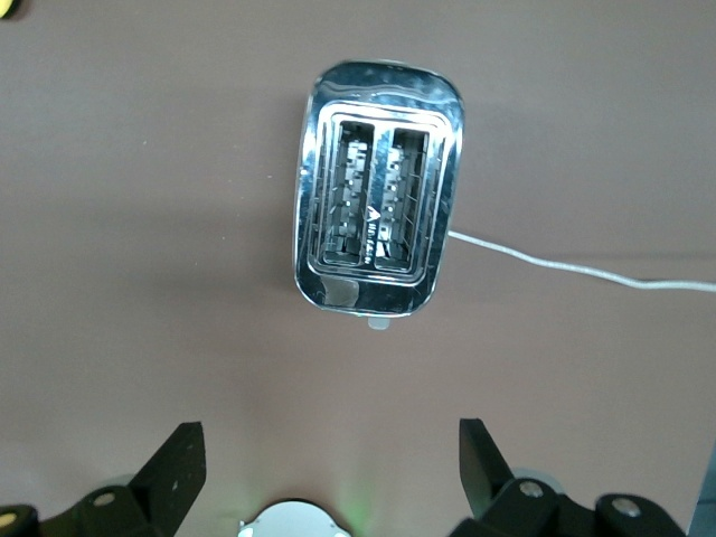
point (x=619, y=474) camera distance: 0.706 metres.
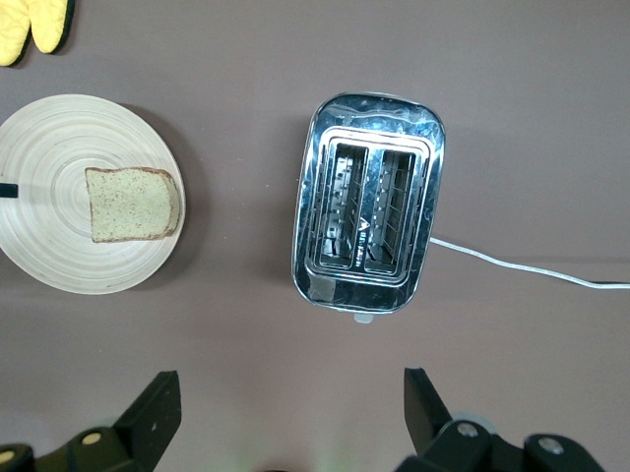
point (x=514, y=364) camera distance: 0.646 metres.
